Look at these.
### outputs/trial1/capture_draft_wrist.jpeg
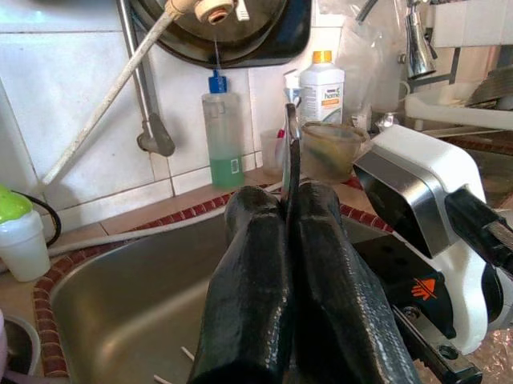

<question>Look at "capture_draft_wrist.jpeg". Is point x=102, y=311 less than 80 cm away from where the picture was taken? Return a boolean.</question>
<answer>True</answer>
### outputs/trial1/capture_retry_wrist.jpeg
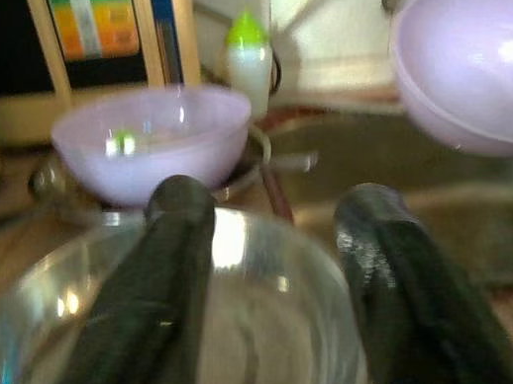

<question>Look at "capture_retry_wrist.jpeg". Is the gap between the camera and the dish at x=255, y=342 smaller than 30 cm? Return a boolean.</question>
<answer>True</answer>
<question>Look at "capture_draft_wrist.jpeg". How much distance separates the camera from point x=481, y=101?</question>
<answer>Depth: 83.5 cm.</answer>
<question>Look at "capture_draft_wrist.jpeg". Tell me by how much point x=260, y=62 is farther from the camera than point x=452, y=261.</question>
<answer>by 49.2 cm</answer>
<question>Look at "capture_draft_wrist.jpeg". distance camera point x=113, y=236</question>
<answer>Estimated at 46.2 cm.</answer>
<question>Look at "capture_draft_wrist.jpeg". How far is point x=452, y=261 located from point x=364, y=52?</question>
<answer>My estimate is 66.5 cm.</answer>
